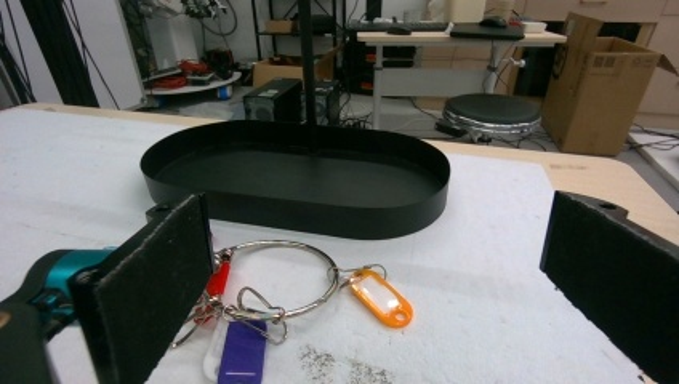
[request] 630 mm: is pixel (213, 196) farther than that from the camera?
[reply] No.
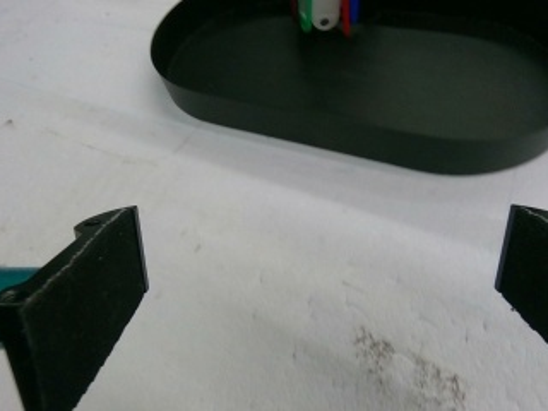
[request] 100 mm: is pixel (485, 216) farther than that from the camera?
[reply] Yes.
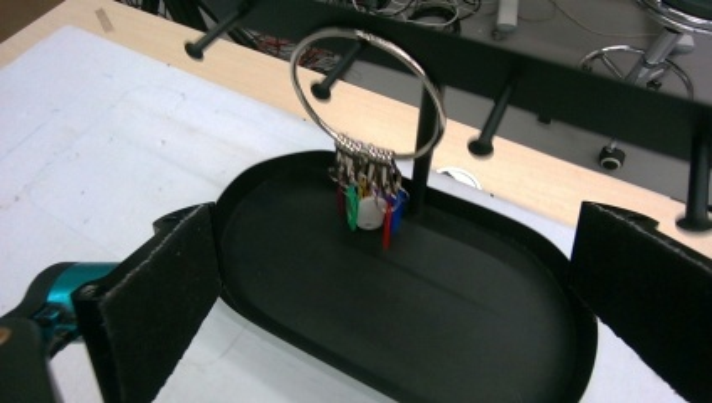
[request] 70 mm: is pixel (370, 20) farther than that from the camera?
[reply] Yes.
